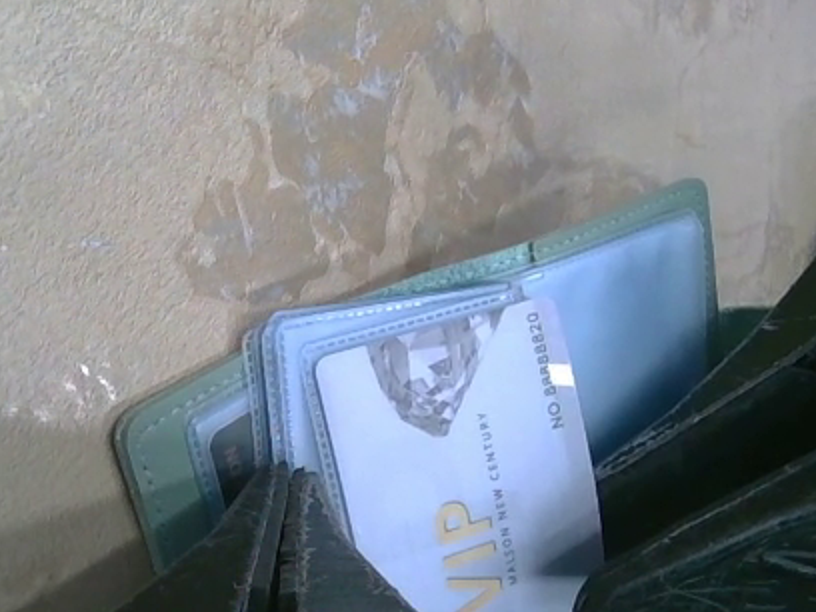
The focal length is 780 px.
When the silver-grey card at pixel [469, 453] and the dark card at pixel [221, 457] are slid together sideways, which edge of the dark card at pixel [221, 457] makes contact, right or left? right
To crop this photo so the silver-grey card at pixel [469, 453] stays in but the dark card at pixel [221, 457] is cut off, which side should I trim from, left or right? left
